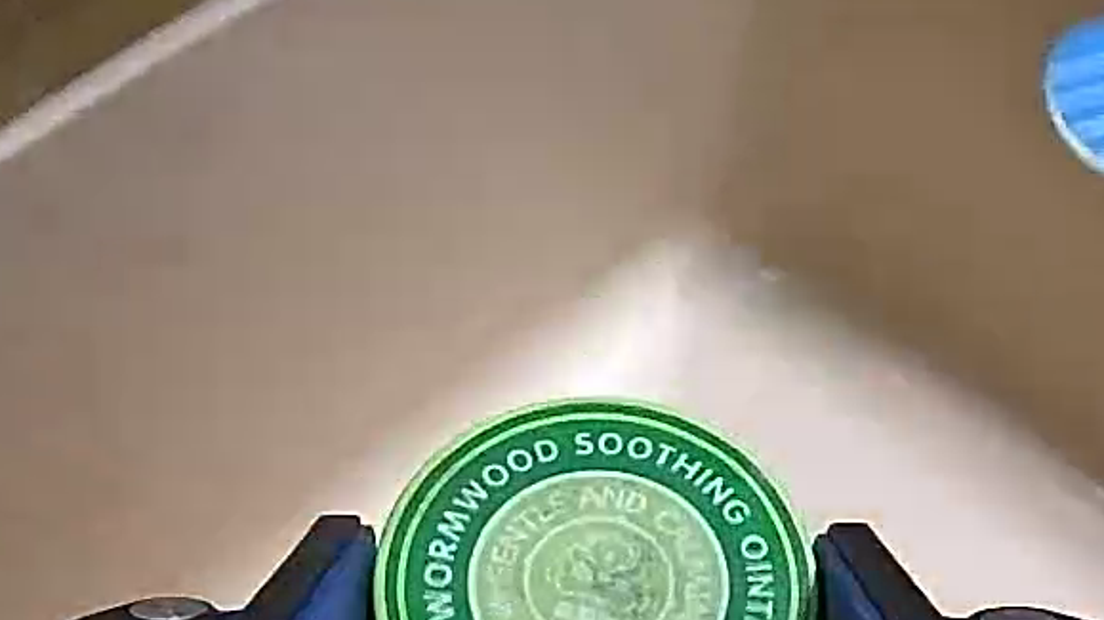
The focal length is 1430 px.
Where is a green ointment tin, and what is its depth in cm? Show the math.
Pixel: (592, 575)
Edges: (374, 613), (813, 613)
Size in the image = 813 − 374 = 439 px
Actual size ≈ 3.9 cm
Distance from the camera = focal length × actual size ÷ size in the image = 1430 × 3.9 ÷ 439 = 12.7 cm
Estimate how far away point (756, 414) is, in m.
0.280
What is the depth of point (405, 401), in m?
0.247
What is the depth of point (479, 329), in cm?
25.5
